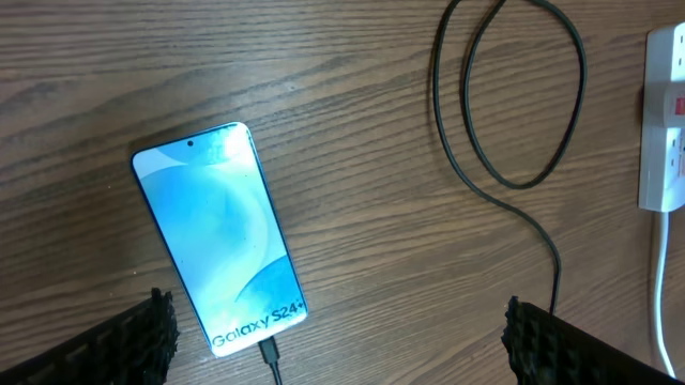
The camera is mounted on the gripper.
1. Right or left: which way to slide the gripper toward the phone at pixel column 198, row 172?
left
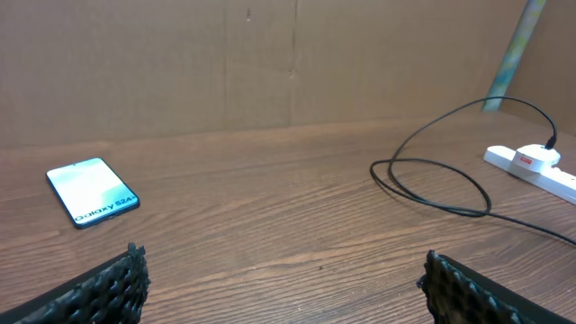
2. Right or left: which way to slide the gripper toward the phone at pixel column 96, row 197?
left
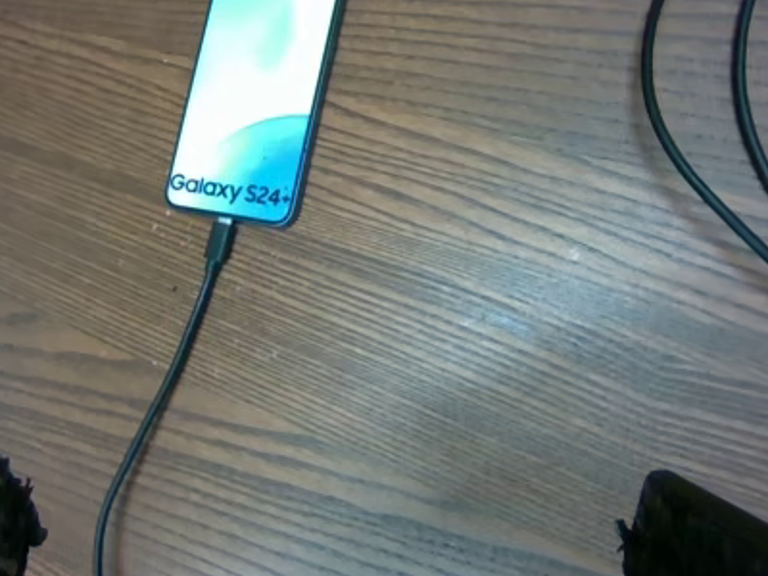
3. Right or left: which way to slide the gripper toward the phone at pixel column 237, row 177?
left
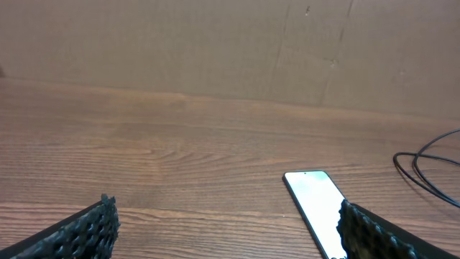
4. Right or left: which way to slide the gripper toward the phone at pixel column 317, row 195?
right
